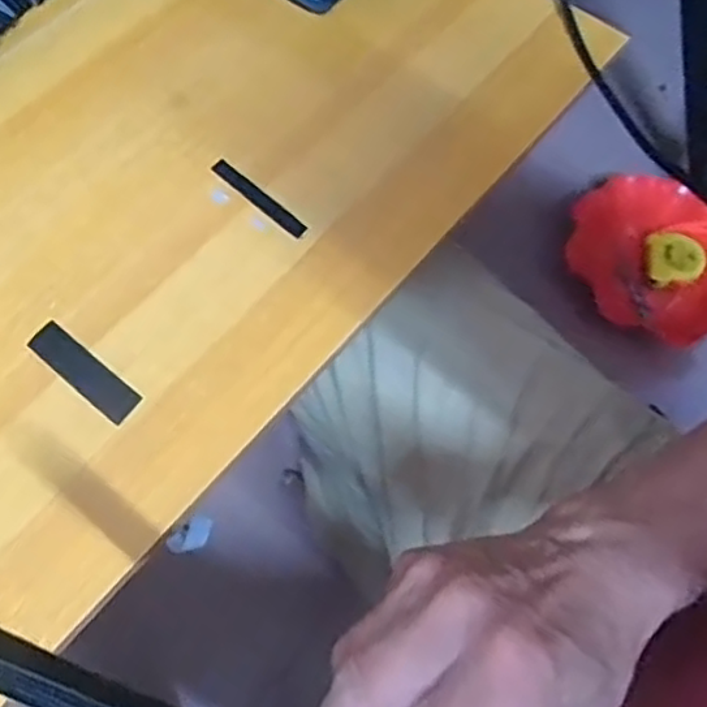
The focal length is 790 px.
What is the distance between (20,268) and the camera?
0.425m

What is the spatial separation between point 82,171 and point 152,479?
0.196 m

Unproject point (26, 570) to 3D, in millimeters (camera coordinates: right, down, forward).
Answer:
(-154, 102, 366)

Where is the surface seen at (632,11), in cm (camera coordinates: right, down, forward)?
(43.3, -54.1, 126.2)

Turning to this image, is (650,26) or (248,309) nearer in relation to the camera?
(248,309)

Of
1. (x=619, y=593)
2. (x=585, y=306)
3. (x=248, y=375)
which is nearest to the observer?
(x=619, y=593)

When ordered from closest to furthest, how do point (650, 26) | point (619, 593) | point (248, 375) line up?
point (619, 593), point (248, 375), point (650, 26)

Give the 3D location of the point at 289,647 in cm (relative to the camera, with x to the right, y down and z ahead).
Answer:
(-7.1, 30.0, 85.1)

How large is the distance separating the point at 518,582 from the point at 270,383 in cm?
16.5

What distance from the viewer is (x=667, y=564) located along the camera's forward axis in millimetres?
344

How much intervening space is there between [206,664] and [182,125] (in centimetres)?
57.6

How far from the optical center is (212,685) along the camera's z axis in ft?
2.694

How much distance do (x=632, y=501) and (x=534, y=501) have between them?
125 millimetres

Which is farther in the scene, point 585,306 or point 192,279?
point 585,306

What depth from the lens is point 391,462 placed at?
521 millimetres

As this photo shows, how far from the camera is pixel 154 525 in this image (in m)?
0.381

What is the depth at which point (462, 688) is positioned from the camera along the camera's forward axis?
11.22 inches

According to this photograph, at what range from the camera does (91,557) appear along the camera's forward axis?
371mm

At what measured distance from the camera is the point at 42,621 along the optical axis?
1.160 feet

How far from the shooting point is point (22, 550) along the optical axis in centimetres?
37.0

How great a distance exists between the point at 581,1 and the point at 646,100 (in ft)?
0.699

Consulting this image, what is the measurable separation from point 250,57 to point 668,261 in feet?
2.352
